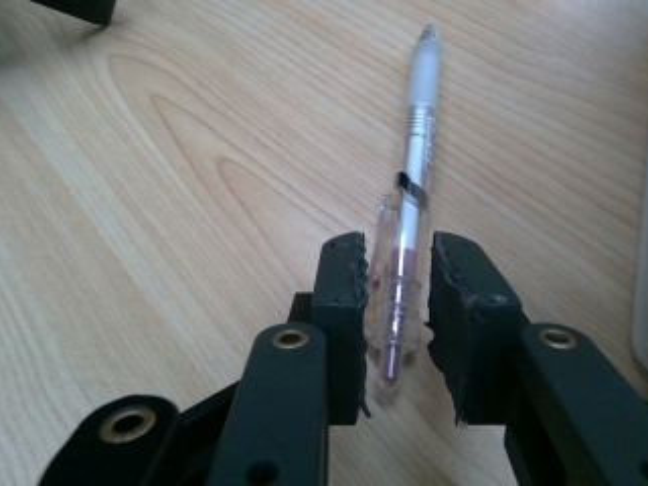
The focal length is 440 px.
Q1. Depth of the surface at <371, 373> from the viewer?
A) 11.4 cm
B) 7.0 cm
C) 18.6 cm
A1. A)

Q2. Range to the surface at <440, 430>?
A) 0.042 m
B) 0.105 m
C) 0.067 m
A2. B)

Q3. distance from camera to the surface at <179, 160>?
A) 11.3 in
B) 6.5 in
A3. B)

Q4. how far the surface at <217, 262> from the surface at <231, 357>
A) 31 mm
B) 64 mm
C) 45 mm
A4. A)

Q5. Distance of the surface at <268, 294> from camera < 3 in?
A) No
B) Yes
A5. A)

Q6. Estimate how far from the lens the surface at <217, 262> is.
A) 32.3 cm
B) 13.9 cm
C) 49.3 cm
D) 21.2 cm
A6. B)

